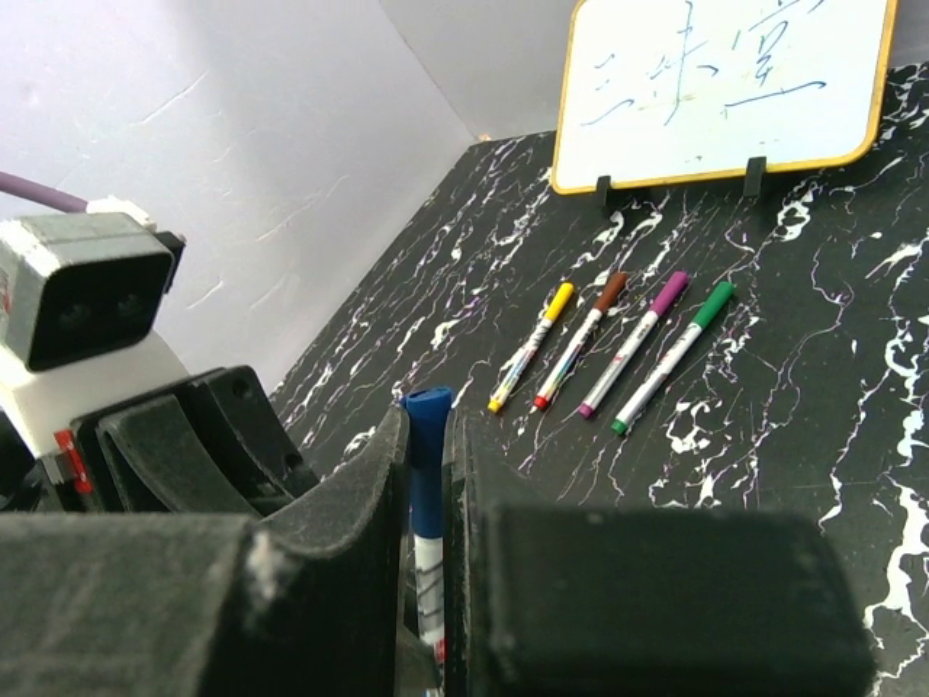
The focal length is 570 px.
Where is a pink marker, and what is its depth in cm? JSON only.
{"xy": [678, 279], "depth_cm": 45.5}
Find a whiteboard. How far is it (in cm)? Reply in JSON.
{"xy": [682, 90], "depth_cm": 51.0}
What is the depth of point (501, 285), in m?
0.617
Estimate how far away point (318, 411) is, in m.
0.680
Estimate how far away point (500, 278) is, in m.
0.630
